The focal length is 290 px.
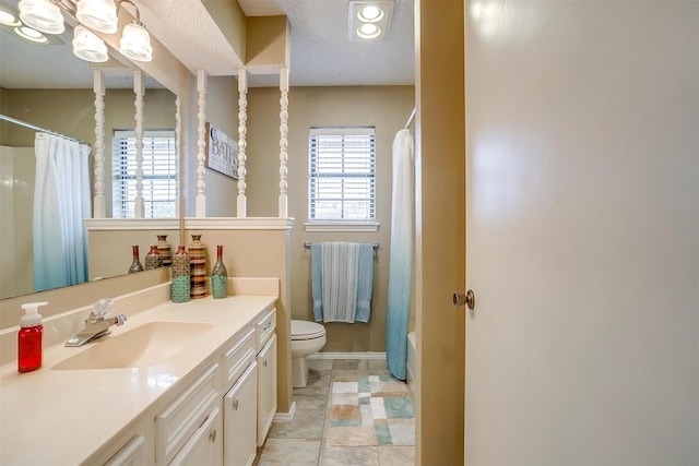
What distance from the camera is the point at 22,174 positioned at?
0.87 metres

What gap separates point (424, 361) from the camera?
1.07 metres

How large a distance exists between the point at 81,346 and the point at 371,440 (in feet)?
4.81

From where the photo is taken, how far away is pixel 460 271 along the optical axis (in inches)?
42.1

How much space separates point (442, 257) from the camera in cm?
107

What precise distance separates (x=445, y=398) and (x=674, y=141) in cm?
103

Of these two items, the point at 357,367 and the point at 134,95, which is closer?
the point at 134,95

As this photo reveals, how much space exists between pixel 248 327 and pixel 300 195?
64.6 inches

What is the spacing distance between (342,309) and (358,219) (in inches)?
33.0

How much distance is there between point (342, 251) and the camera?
2.63 metres

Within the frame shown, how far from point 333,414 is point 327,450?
1.00 ft

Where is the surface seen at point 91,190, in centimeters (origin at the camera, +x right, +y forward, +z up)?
(-100, 113, 16)

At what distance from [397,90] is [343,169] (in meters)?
0.88

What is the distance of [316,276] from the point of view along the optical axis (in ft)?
8.68

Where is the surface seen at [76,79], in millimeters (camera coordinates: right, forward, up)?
(-1008, 1085, 570)

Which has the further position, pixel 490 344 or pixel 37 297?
pixel 37 297

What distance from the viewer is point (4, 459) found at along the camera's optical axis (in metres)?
0.48

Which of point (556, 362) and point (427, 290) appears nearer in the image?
point (556, 362)

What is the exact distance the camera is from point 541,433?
1.79 feet

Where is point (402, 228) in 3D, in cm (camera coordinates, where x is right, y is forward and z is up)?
(42, 233, 3)

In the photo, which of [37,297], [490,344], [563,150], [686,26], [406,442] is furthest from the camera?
[406,442]

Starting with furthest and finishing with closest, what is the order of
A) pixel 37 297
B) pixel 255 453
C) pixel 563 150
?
pixel 255 453
pixel 37 297
pixel 563 150

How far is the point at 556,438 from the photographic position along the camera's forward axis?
505 mm
